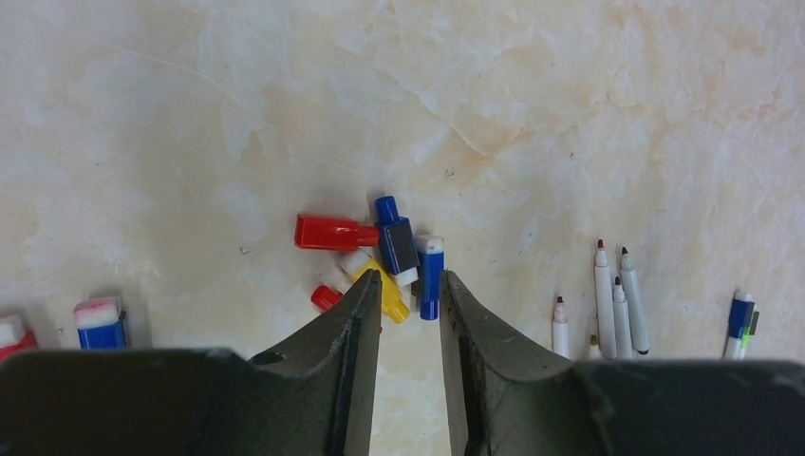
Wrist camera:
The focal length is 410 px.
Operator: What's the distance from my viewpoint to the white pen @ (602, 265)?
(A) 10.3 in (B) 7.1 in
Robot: A
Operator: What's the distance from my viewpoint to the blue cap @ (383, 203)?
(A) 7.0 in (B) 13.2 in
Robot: A
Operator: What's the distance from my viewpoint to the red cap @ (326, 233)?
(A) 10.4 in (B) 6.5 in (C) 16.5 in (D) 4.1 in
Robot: B
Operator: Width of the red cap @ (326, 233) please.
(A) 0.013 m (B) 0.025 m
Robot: A
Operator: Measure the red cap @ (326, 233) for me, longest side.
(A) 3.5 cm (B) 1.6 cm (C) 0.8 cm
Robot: A
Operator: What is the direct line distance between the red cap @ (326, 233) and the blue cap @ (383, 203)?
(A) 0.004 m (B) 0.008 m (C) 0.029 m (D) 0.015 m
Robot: C
